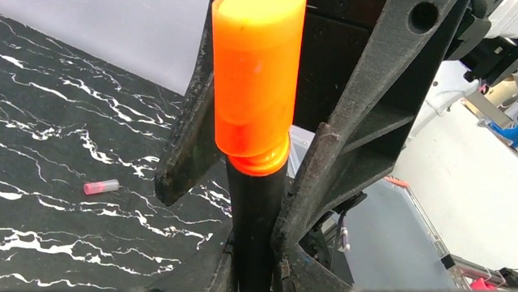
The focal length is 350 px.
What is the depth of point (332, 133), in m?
0.103
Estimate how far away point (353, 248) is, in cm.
66.3
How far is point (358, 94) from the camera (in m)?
0.104
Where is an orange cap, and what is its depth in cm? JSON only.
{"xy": [258, 11], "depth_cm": 6.0}
